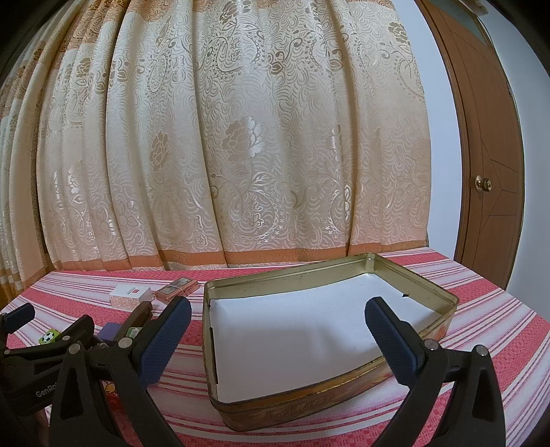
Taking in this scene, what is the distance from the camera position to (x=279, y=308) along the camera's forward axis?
0.935 ft

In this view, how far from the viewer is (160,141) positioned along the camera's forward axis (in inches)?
14.02

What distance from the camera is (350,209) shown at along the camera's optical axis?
0.433m

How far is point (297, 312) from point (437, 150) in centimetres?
62.7

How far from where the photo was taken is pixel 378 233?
0.456m

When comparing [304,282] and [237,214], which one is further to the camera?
[237,214]

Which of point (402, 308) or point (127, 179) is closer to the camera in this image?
point (402, 308)

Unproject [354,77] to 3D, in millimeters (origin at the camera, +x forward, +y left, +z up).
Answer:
(312, -155, 318)

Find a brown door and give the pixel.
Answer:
(487,154)

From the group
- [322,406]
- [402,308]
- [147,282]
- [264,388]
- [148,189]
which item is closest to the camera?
[322,406]

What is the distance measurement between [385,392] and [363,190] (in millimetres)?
365

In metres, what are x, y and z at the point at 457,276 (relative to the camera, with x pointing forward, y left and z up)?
(0.317, -0.377, -0.082)

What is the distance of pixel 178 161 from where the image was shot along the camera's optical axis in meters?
0.355

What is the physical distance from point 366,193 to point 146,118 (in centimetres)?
52.2

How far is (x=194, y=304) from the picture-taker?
1.004 ft

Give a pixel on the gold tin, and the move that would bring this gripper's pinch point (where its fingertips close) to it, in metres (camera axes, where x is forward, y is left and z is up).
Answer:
[443, 297], offset (0.075, -0.216, -0.043)

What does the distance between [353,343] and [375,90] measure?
470 millimetres

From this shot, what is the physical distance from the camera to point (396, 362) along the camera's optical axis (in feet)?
0.221

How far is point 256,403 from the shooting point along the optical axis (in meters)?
0.107
